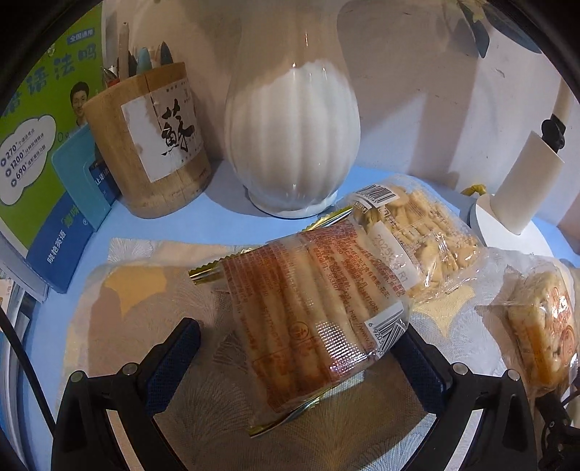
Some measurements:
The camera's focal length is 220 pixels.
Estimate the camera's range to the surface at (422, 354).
2.7 inches
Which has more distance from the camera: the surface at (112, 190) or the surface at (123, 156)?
The surface at (112, 190)
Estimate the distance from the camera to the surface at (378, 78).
4.6 inches
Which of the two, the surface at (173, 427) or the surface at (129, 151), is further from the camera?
The surface at (129, 151)
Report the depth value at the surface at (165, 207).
6.5 inches
